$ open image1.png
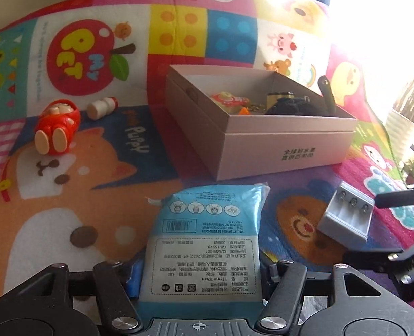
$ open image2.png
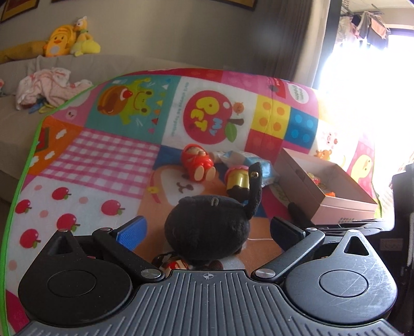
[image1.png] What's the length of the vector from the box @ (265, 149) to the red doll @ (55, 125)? 21.7 centimetres
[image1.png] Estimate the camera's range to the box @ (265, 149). 24.8 centimetres
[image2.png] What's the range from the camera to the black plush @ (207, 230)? 17.2 centimetres
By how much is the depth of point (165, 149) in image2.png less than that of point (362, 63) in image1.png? 11.9 centimetres
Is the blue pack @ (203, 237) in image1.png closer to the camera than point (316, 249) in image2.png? no
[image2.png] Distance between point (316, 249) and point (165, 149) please 38.5 centimetres
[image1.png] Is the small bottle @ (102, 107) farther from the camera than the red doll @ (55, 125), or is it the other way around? the small bottle
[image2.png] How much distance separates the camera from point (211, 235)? 17.3 centimetres
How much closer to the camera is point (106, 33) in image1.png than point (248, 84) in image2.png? 12.8 centimetres
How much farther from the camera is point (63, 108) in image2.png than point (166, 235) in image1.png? 26.4 centimetres
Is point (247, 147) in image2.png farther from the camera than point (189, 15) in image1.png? yes
